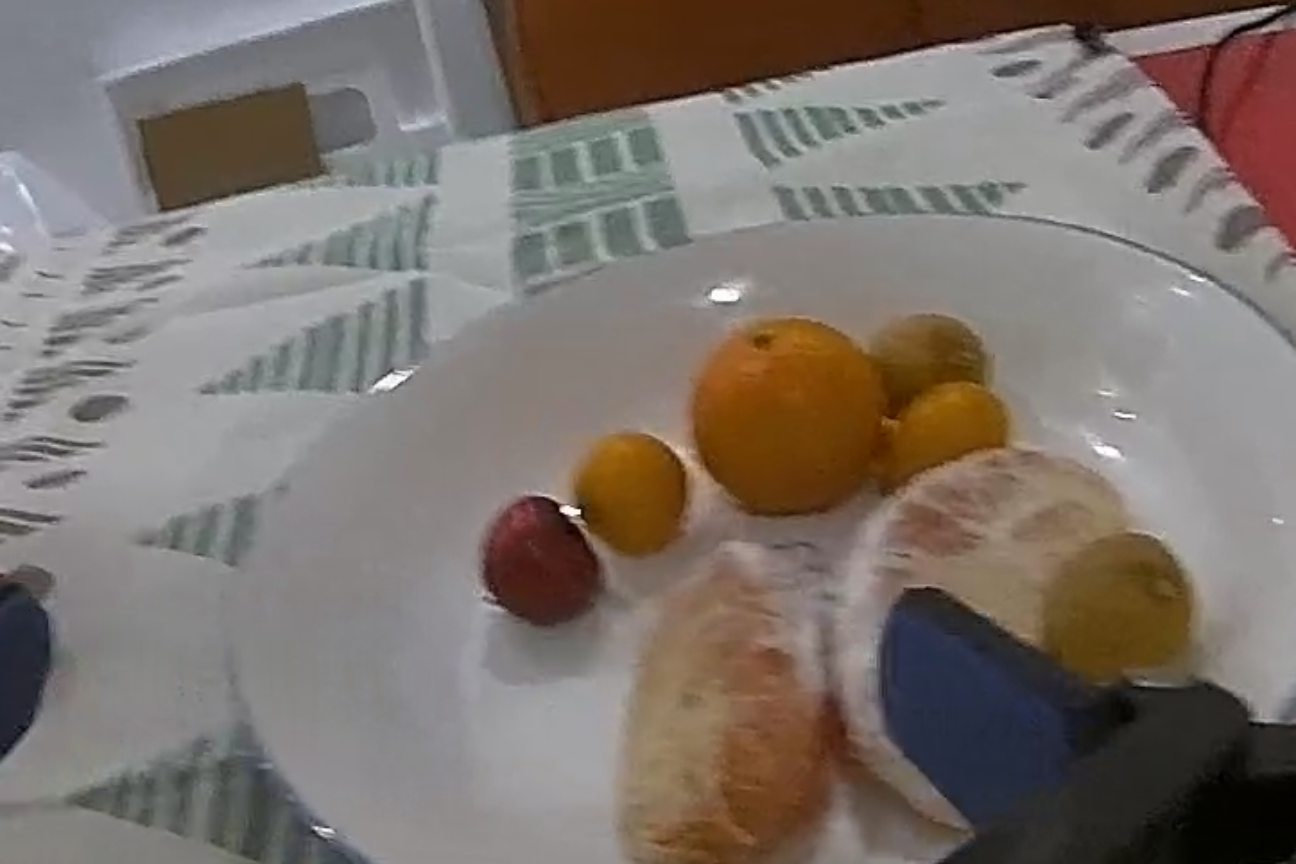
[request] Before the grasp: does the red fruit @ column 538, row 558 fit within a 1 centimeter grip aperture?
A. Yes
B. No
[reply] B
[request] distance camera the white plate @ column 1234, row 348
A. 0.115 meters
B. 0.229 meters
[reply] B
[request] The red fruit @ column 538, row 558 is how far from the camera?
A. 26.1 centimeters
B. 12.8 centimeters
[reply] A
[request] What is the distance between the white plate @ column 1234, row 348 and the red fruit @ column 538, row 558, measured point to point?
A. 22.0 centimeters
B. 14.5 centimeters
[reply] B
